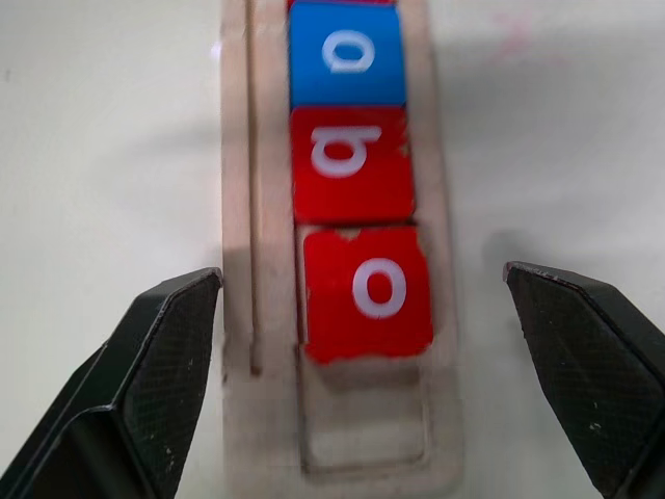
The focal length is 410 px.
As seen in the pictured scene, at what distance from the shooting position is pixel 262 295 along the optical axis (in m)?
0.108

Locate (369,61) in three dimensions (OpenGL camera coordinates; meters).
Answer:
(0.012, 0.053, -0.117)

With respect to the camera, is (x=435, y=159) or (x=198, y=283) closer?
(x=198, y=283)

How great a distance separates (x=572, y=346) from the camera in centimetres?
7.6

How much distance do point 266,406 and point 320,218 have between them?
50mm

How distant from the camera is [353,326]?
0.330ft

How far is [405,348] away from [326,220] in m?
0.038

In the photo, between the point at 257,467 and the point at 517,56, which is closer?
the point at 257,467

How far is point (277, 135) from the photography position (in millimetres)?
115

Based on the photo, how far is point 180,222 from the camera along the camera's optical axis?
114 millimetres

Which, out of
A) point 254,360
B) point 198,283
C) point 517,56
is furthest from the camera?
point 517,56

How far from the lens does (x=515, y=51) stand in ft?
0.436

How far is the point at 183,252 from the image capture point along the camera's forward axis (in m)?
0.112

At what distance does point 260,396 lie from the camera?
104mm

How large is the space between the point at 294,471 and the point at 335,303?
4.4 cm

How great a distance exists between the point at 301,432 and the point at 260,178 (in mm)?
68

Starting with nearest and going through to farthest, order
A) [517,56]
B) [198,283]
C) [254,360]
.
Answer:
[198,283], [254,360], [517,56]

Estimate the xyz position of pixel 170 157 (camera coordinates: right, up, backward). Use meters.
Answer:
(-0.045, 0.026, -0.117)

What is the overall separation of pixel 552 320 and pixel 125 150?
0.117m

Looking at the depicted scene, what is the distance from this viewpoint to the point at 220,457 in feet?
0.337

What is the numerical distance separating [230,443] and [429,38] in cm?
13.1

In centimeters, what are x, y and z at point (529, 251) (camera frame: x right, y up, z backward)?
(5.9, -0.1, -12.0)
